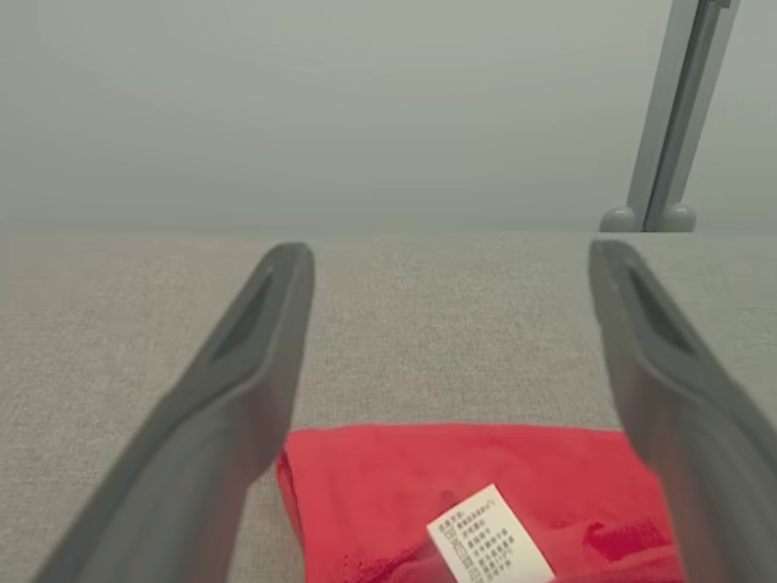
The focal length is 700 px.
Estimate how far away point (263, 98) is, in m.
0.671
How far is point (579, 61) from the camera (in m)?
0.705
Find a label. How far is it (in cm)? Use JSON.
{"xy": [491, 555], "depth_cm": 20.0}
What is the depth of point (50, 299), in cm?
37.1
